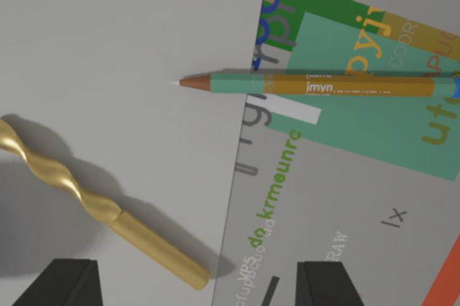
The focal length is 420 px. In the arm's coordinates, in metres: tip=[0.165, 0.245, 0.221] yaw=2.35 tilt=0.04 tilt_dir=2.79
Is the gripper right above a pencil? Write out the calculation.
Pencil: at (337, 85)
Spot straight below the gripper: (217, 133)
Error right in the picture ~ 0.055 m
Error up in the picture ~ 0.026 m
Picture right, in the arm's axes = (cos(yaw), sin(yaw)) = (cos(2.35), sin(2.35)) = (-0.703, 0.711)
Picture up, in the arm's axes = (-sin(yaw), cos(yaw)) = (-0.711, -0.703)
Move = error right * picture right + error up * picture up = 0.055 * (-0.703, 0.711) + 0.026 * (-0.711, -0.703) = (-0.057, 0.021) m
Target = tip + move = (0.165, 0.245) + (-0.057, 0.021) = (0.108, 0.266) m
Length of the move = sqrt((-0.057)**2 + 0.021**2) = 0.061 m
Lined up (within 0.02 m)? 0.061 >= 0.02, so no
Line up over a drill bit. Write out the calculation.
Drill bit: at (100, 207)
Spot straight below the gripper: (217, 133)
Error right in the picture ~ -0.058 m
Error up in the picture ~ -0.036 m
Picture right, in the arm's axes = (cos(yaw), sin(yaw)) = (cos(2.35), sin(2.35)) = (-0.703, 0.711)
Picture up, in the arm's axes = (-sin(yaw), cos(yaw)) = (-0.711, -0.703)
Move = error right * picture right + error up * picture up = -0.058 * (-0.703, 0.711) + (-0.036) * (-0.711, -0.703) = (0.066, -0.016) m
Target = tip + move = (0.165, 0.245) + (0.066, -0.016) = (0.231, 0.229) m
Length of the move = sqrt(0.066**2 + (-0.016)**2) = 0.068 m
Lined up before the move (within 0.02 m)? 0.068 >= 0.02, so no
